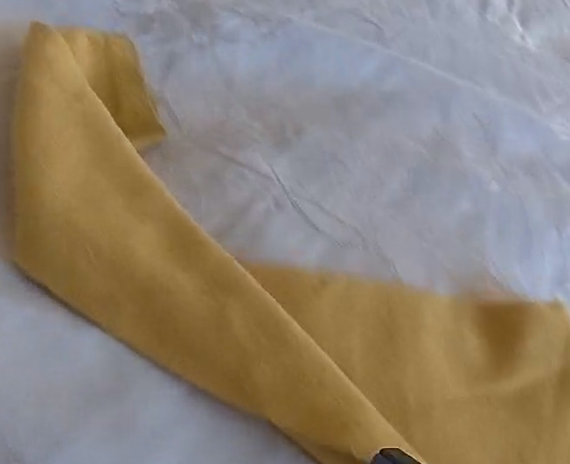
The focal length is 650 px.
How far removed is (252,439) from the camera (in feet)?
0.717

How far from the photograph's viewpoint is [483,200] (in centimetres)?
32.5

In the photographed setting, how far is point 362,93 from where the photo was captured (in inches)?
13.62

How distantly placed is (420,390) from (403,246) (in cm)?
6.9

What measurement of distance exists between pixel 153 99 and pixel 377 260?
0.129 meters

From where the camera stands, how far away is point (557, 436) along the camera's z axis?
259 millimetres

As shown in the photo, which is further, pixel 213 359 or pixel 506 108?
pixel 506 108

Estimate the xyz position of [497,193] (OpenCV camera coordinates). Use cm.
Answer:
(11.4, -2.2, 33.2)

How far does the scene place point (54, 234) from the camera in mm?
231

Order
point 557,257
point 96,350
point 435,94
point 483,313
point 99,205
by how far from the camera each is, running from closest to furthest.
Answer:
point 96,350 < point 99,205 < point 483,313 < point 557,257 < point 435,94

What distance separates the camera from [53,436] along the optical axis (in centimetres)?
19.6

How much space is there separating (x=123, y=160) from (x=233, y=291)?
7.1 centimetres

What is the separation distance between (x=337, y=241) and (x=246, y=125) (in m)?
0.073

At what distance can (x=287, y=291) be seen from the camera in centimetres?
25.4

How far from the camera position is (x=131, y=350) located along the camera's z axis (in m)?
0.223

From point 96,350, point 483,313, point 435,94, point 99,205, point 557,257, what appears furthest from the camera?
point 435,94

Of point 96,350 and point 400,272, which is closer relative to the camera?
point 96,350

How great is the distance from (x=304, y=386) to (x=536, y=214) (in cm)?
18.1

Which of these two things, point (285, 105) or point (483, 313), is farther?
point (285, 105)

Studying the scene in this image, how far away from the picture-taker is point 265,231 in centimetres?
27.3

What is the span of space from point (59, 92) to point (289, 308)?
0.133 meters

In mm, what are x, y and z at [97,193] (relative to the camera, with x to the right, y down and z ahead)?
(-72, -16, 244)

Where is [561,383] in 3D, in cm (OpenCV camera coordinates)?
(12.8, 6.4, 27.0)
